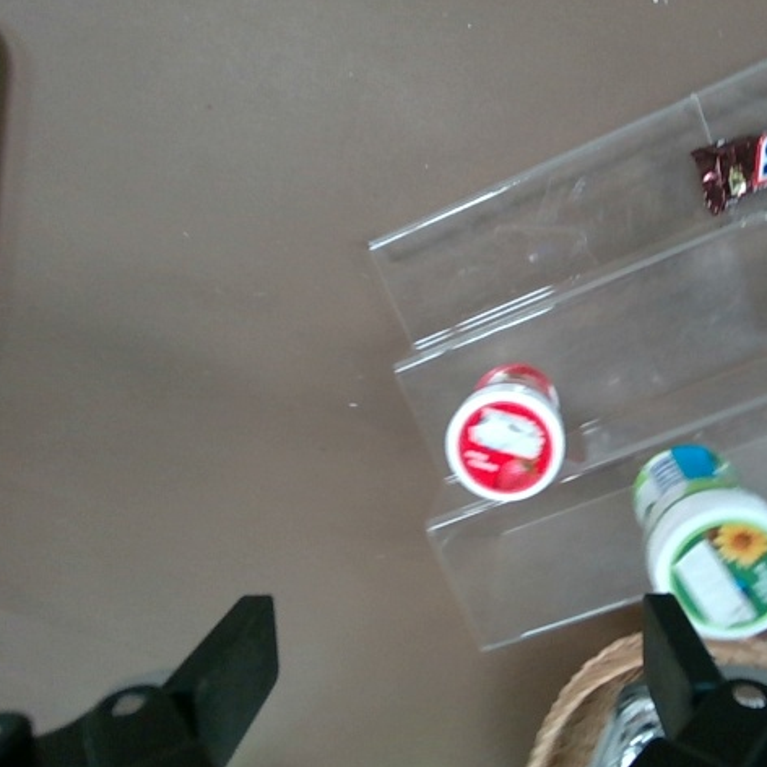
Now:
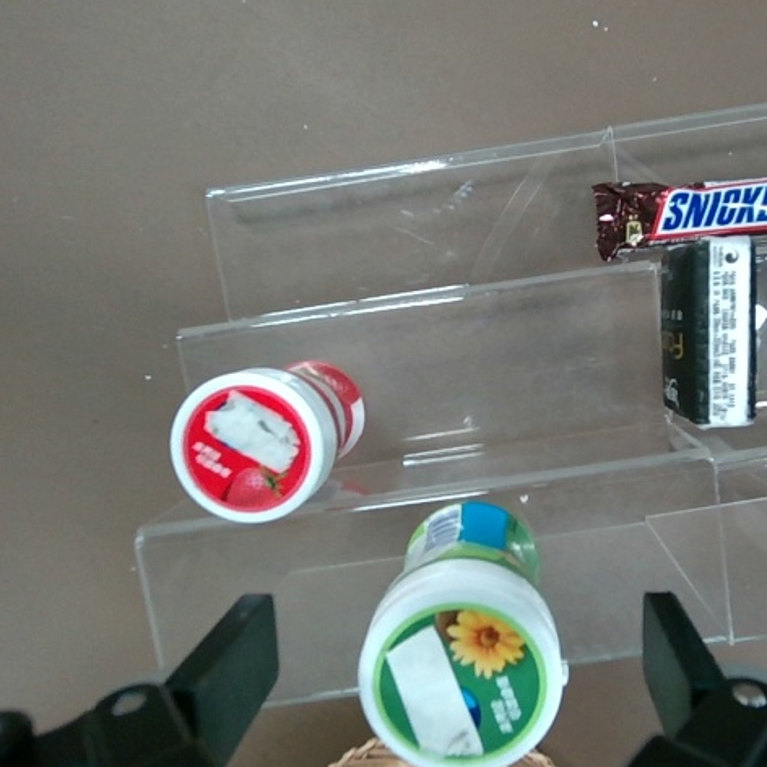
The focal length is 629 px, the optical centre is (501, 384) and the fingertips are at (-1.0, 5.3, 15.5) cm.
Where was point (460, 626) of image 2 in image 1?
[722, 537]
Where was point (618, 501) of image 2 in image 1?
out of view
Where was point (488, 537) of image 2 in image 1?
[701, 470]
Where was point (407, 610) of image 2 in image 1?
[681, 534]
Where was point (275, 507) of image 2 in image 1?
[535, 484]
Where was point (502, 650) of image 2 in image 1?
[755, 547]
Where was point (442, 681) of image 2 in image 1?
[718, 576]
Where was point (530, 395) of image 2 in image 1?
[686, 349]
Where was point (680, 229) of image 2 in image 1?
out of view
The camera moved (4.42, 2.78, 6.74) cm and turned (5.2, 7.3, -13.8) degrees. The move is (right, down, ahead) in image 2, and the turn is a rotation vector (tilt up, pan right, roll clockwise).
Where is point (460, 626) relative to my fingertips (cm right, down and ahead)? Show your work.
Match in image 1: (722, 537)
Lens distortion: small
Corrected for the turn = (722, 537) rotated by (-5.2, -7.3, 13.8) degrees = (592, 632)
Disparity in x = 592 - 460 = 132 px
Pixels from centre = 592 - 501 = 91 px
Depth = (focal length * move right - pixels from centre * move ahead) / disparity = (629 * 4.42 - 91 * 6.74) / 132 = (2780.18 - 613.34) / 132 = 2166.84 / 132 = 16.4 cm
Right of the camera = (x - centre x) * depth / focal length = (460 - 501) * 16.4 / 629 = -1.1 cm
Down from the camera = (y - centre y) * depth / focal length = (626 - 384) * 16.4 / 629 = 6.3 cm
Offset = (right, down, depth) - fingertips = (-1.1, 6.3, 16.4) - (-1.0, 5.3, 15.5) = (-0.1, 1.0, 0.9) cm
If I closed now, would that point be between the fingertips? maybe
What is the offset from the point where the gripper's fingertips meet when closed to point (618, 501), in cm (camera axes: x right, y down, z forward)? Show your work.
Match in image 1: out of view, so can't triangulate
Depth by eye: about 25.0 cm
Right of the camera = (x - centre x) * depth / focal length = (618 - 501) * 25.0 / 629 = 4.7 cm
Down from the camera = (y - centre y) * depth / focal length = (501 - 384) * 25.0 / 629 = 4.7 cm
Offset = (right, down, depth) - fingertips = (4.7, 4.7, 25.0) - (-1.0, 5.3, 15.5) = (5.7, -0.6, 9.5) cm
If I closed now, would that point be between the fingertips? no
